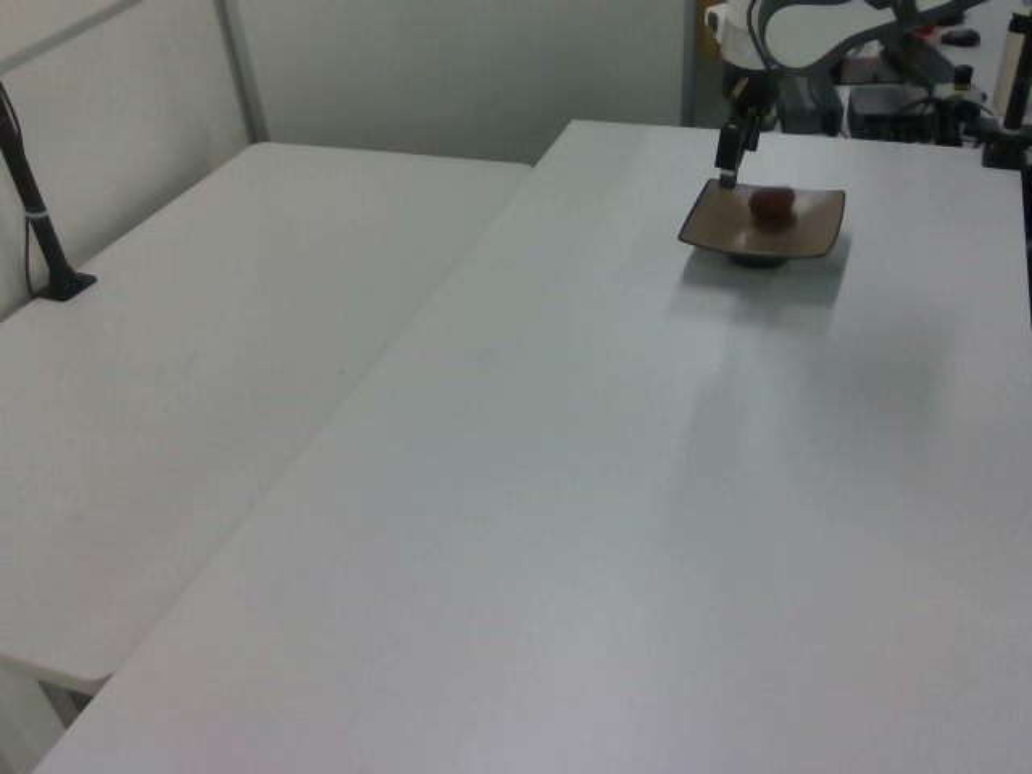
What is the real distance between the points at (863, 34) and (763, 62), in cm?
18.7
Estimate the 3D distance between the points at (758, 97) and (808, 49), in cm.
19.0
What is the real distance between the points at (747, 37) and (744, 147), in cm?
15.2
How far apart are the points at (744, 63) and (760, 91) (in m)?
0.046
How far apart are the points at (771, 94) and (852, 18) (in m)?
0.228
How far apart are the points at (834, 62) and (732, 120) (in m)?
0.218
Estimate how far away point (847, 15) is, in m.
0.990
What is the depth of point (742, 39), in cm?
115.8
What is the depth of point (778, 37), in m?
1.033
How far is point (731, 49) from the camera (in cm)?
117.9
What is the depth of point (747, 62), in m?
1.175
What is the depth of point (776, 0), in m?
1.029
